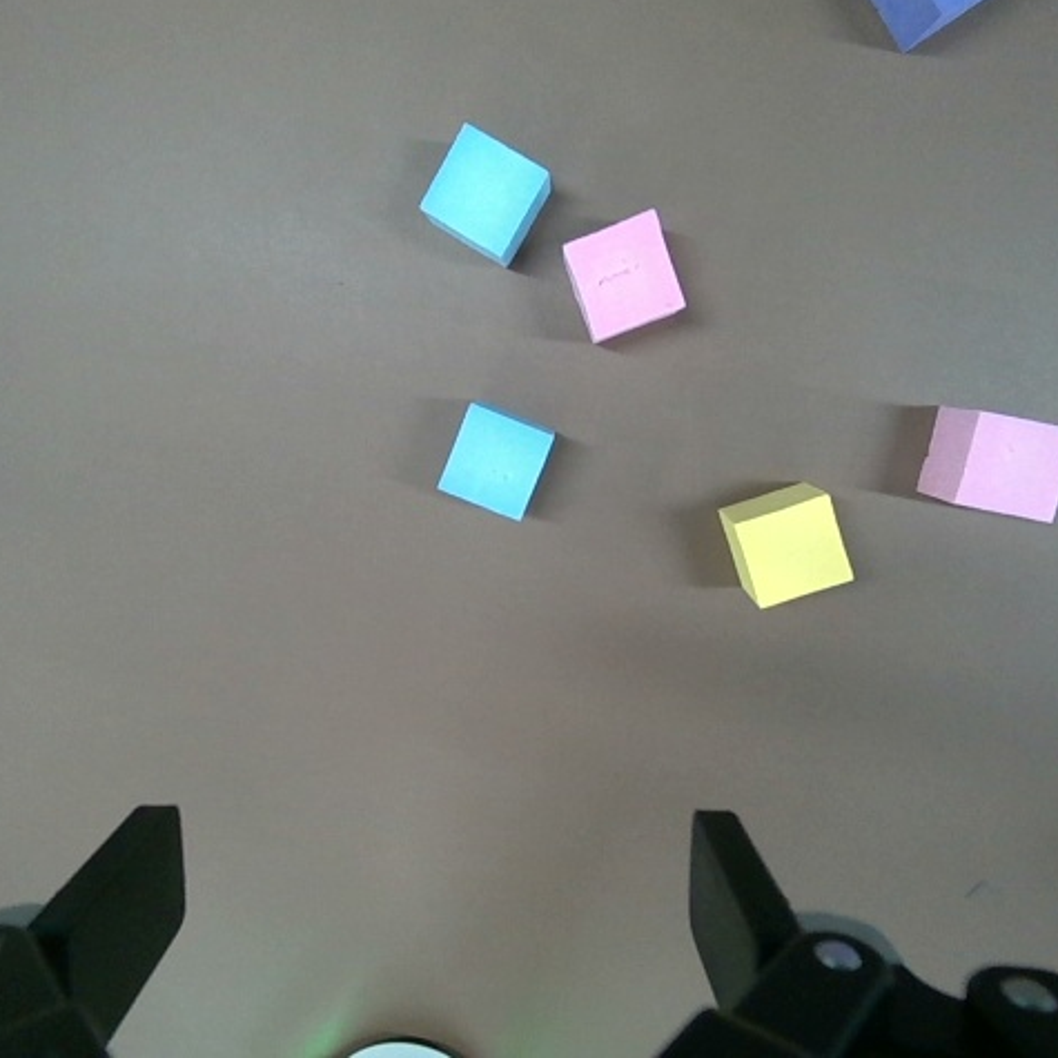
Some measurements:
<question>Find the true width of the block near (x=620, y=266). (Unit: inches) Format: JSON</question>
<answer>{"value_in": 2.4}</answer>
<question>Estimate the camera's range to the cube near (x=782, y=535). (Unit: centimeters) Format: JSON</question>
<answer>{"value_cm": 55.5}</answer>
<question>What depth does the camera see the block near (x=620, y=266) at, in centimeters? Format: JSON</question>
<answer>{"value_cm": 53.8}</answer>
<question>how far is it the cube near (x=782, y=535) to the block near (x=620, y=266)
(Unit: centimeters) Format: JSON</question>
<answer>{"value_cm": 20.0}</answer>
